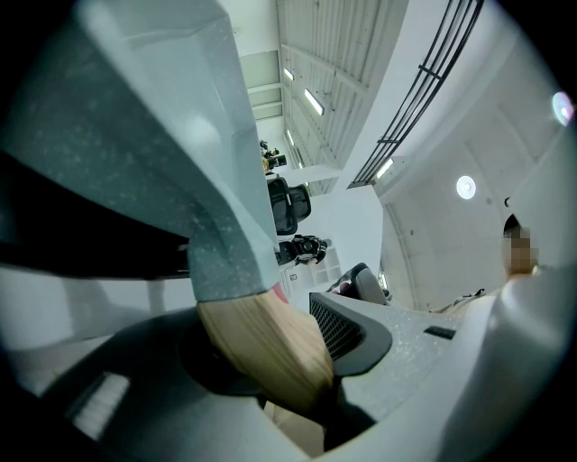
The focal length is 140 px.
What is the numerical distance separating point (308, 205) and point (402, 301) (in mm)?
6279

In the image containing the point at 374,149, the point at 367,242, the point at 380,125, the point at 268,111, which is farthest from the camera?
the point at 268,111

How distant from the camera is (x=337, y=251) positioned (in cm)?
290.8

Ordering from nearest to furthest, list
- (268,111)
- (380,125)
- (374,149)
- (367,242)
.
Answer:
(380,125), (374,149), (367,242), (268,111)

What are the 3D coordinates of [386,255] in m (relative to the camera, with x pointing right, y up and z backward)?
(4.351, -1.163, -5.213)

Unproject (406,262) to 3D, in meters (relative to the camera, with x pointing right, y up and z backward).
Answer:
(4.463, -1.232, -4.126)

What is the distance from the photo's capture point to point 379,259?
291.2 centimetres

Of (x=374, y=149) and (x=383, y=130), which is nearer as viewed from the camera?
(x=383, y=130)

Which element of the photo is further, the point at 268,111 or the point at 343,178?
the point at 268,111

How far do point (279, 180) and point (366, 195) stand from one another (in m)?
3.08

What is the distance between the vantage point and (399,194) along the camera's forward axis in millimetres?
4153

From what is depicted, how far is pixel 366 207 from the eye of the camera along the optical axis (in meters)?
3.16

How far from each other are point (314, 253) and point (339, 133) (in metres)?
2.57

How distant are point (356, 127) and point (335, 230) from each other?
2079 mm

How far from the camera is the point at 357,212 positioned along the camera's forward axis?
3128 mm

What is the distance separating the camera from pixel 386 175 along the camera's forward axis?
4.04 m

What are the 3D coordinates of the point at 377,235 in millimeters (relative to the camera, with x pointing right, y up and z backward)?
(2216, -136, -3027)

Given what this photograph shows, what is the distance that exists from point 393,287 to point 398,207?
3377 mm

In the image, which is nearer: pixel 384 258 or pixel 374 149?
pixel 374 149

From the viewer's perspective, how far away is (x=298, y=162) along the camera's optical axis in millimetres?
4823

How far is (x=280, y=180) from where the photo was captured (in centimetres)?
108.0

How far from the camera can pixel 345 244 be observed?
9.674 ft

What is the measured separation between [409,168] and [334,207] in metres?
2.61
